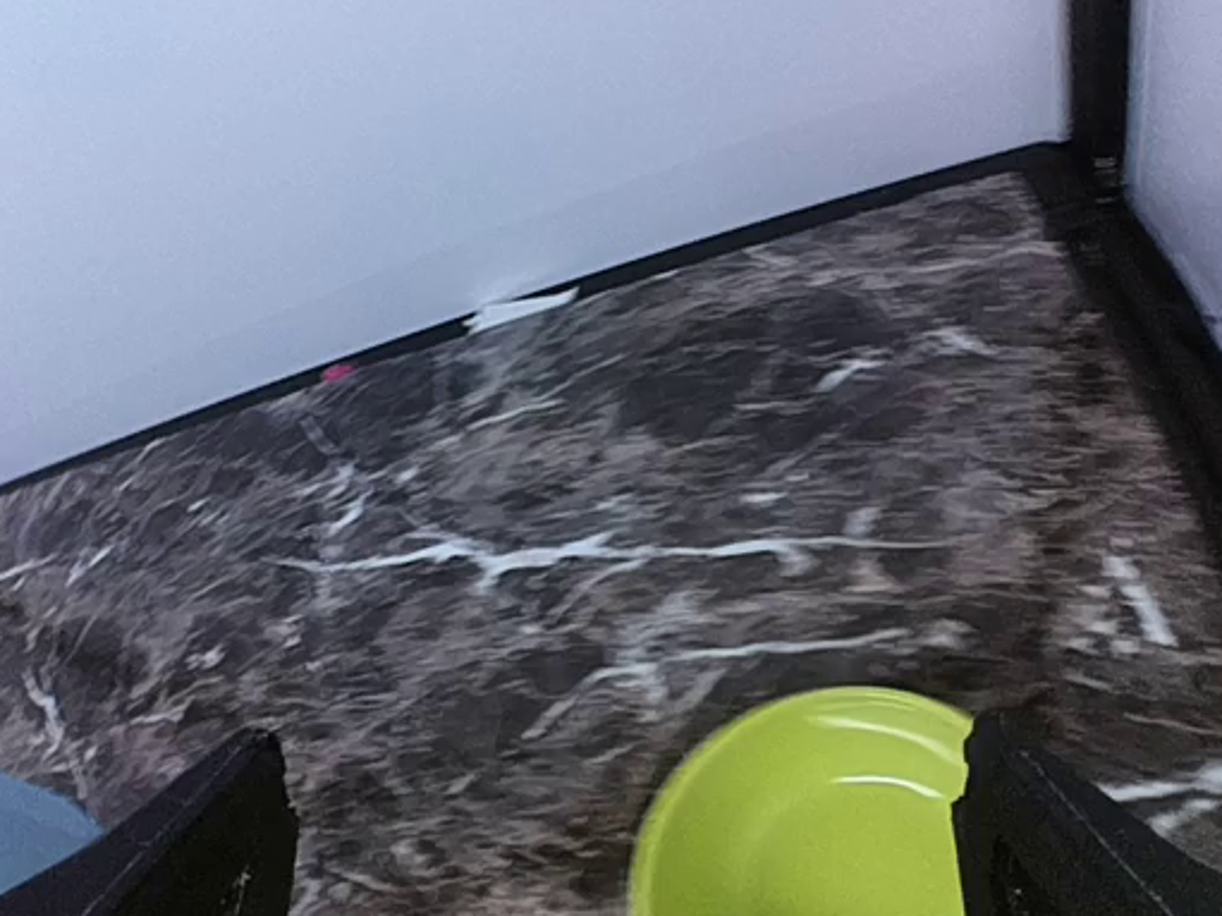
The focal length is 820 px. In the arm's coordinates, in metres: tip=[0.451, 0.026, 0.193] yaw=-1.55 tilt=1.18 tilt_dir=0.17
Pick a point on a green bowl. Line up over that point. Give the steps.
Green bowl: pixel (802, 826)
Spot straight below the gripper: (816, 874)
Gap right in the picture ≈ -0.003 m
Gap up in the picture ≈ 0.017 m
Picture right, in the arm's axes = (cos(yaw), sin(yaw)) = (cos(-1.55), sin(-1.55)) = (0.021, -1.000)
Picture up, in the arm's axes = (-sin(yaw), cos(yaw)) = (1.000, 0.021)
Move = gap right × picture right + gap up × picture up = -0.003 × (0.021, -1.000) + 0.017 × (1.000, 0.021) = (0.017, 0.003) m
New position = tip + move = (0.451, 0.026) + (0.017, 0.003) = (0.468, 0.029) m
Distance to move = √(0.017² + 0.003²) = 0.017 m
Lined up before the move (within 0.02 m)? 0.017 < 0.02, so yes
